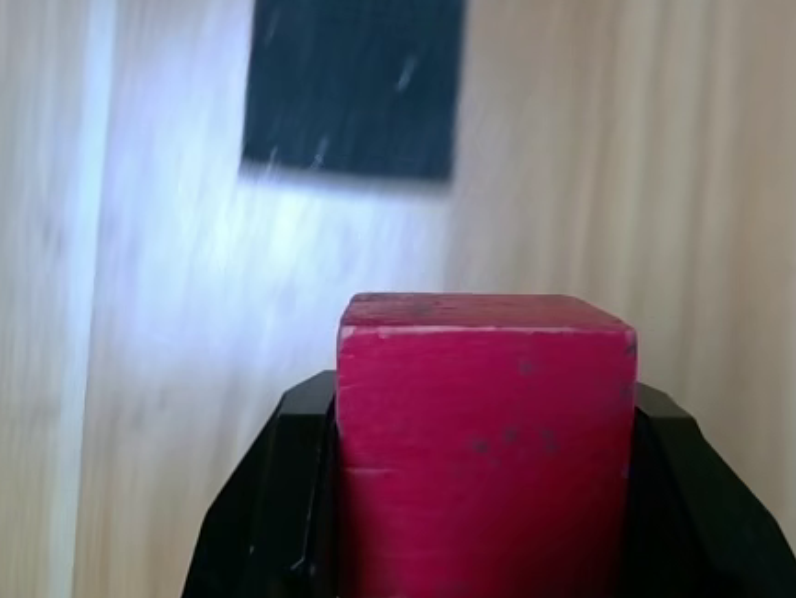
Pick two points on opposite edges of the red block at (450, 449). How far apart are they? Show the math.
True size ≈ 4.1 cm
Edge pixels: (336, 446), (628, 454)
Size in the image = √((628 - 336)² + (454 - 446)²) = 292 px
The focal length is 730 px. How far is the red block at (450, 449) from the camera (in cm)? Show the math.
Depth = focal length · true size / size in the image = 730 · 4.1 / 292 = 10.2 cm
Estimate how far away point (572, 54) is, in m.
0.169
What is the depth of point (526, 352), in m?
0.098
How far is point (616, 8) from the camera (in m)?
0.168
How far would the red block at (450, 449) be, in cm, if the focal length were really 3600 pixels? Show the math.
Depth = focal length · true size / size in the image = 3600 · 4.1 / 292 = 50.5 cm
